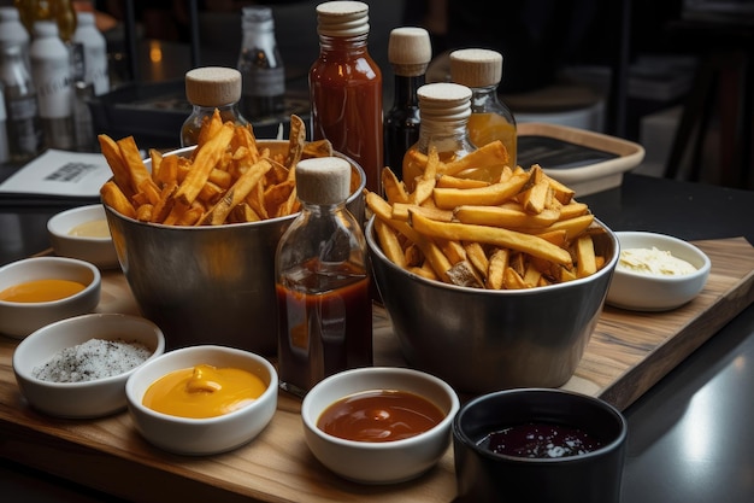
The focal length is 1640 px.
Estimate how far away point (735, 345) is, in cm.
101.6
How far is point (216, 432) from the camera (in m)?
0.85
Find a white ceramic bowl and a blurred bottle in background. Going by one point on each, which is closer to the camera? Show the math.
White ceramic bowl: at (386, 451), depth ≈ 81.7 cm
Blurred bottle in background: at (405, 92), depth ≈ 103.0 cm
Compare the depths: 81.7 < 103.0
Closer to the camera: white ceramic bowl
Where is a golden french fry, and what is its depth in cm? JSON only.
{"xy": [492, 238], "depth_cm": 88.7}
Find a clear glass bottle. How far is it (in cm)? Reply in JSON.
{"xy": [323, 280], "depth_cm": 88.9}
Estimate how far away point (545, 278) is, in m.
0.90
